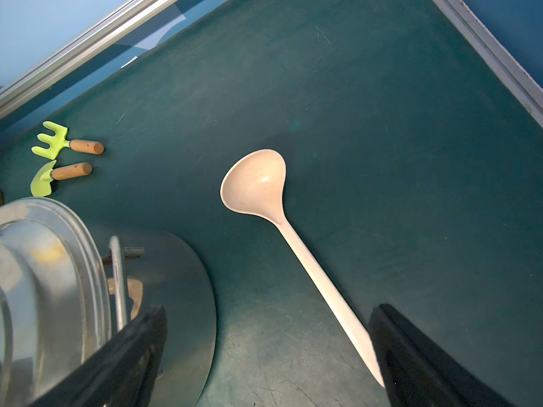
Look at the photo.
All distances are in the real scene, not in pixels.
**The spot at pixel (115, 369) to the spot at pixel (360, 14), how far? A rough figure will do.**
About 471 mm

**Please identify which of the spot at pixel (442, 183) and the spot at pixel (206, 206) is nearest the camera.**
The spot at pixel (442, 183)

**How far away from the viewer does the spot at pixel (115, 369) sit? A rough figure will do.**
About 66 mm

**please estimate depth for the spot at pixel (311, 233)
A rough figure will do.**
About 298 mm

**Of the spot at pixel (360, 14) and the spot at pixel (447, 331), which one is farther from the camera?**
The spot at pixel (360, 14)

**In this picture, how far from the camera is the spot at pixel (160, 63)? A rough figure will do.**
About 464 mm

